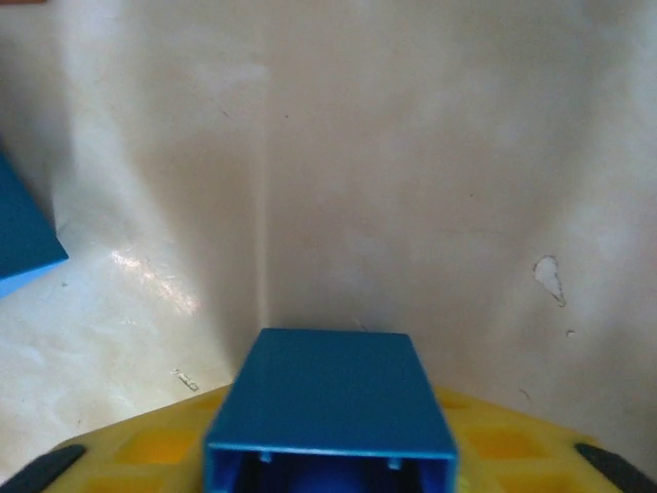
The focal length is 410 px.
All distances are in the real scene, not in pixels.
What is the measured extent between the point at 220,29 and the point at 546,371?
102 millimetres

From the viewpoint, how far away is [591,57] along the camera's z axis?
0.080 metres

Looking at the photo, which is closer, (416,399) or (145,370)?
(416,399)

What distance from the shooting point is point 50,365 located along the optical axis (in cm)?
9.4

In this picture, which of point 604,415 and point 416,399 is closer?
point 416,399

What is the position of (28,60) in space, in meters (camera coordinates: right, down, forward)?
(-0.061, -0.039, 0.082)

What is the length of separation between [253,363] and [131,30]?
2.77 inches

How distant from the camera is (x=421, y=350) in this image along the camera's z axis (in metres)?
0.092

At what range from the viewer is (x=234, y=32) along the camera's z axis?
0.080 metres

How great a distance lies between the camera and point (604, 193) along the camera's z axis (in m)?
0.085

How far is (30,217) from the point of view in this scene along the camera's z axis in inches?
3.15

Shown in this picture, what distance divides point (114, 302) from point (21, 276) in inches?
0.78

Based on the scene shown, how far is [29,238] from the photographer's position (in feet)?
0.253

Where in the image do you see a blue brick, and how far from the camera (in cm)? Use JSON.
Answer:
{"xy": [331, 402], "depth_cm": 6.3}

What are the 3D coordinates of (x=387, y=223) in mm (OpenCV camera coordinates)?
(13, -6, 87)

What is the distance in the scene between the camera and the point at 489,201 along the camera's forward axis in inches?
3.36
